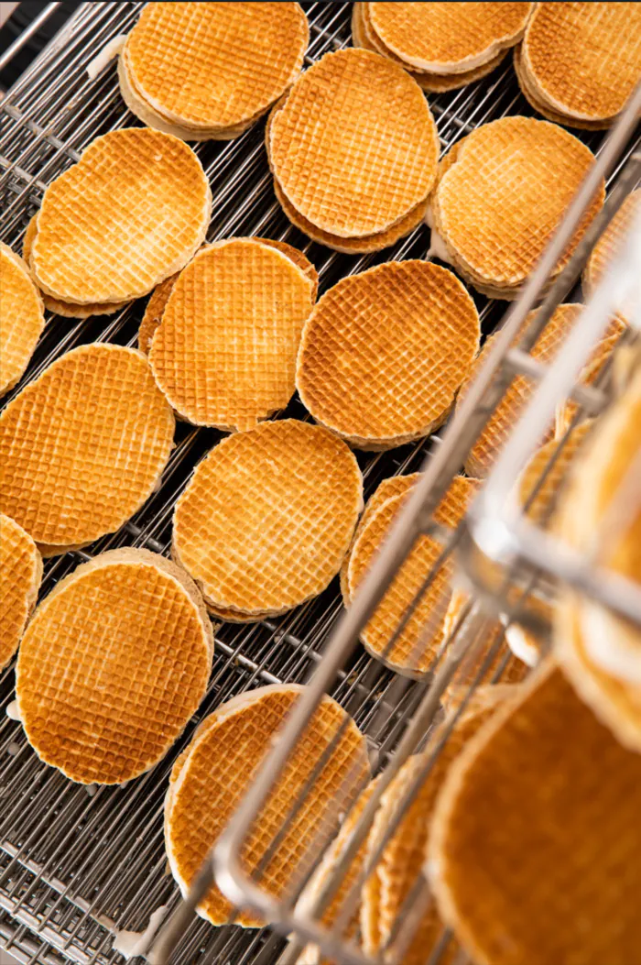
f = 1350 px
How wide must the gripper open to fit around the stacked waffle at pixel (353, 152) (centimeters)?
9.3 cm.
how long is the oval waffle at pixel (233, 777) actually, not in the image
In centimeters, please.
10.1 cm.
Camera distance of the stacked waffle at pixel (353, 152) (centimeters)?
62.2 cm.
